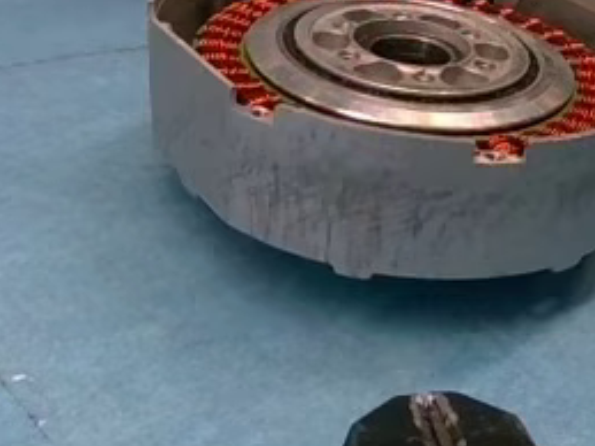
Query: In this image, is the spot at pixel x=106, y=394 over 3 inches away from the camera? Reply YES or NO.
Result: YES
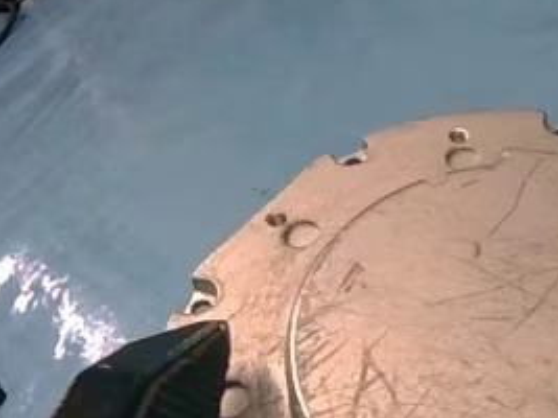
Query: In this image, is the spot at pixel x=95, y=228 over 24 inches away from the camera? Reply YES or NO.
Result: NO
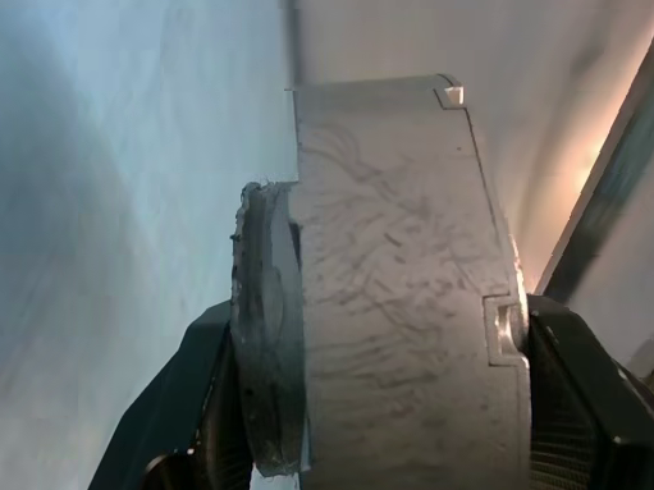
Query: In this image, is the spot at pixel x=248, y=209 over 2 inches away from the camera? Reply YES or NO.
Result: YES
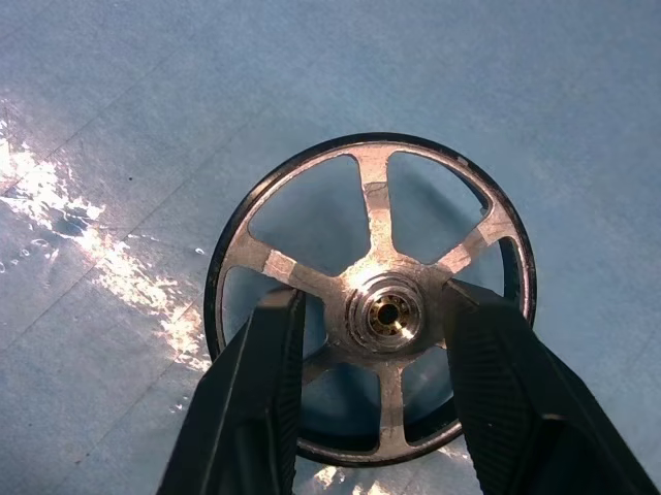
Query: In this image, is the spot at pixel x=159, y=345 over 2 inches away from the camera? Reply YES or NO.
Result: YES
